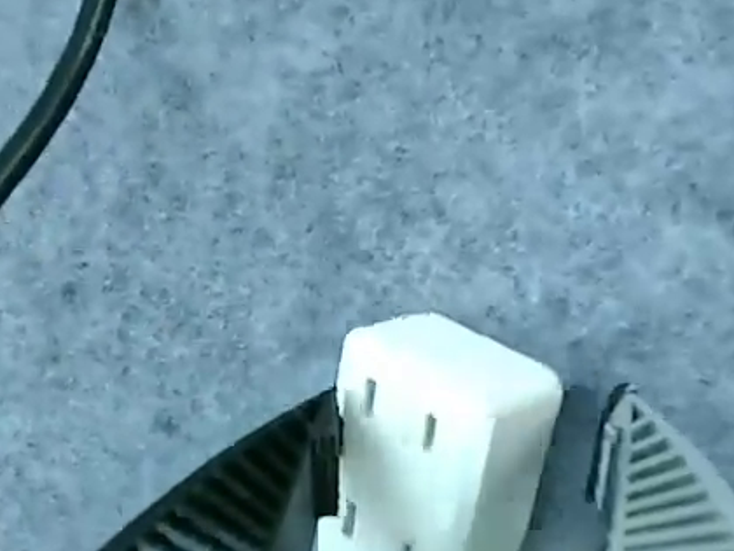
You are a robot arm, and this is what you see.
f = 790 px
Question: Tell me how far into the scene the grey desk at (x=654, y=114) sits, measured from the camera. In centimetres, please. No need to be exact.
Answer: 11

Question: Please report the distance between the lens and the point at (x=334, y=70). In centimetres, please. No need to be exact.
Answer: 12

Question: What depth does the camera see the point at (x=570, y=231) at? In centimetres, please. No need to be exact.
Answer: 12

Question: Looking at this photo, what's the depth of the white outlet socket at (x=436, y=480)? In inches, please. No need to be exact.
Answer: 4

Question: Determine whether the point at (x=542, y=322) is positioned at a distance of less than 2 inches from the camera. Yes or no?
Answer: No.

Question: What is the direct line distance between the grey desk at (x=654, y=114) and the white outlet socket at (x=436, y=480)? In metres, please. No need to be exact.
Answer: 0.06

